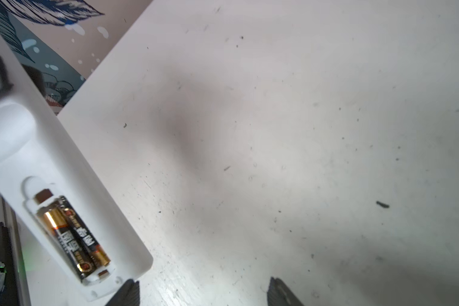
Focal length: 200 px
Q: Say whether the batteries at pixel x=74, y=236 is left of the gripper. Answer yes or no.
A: yes
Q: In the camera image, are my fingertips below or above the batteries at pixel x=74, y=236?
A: below
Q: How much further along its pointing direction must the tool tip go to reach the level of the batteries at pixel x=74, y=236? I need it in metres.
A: 0.032 metres
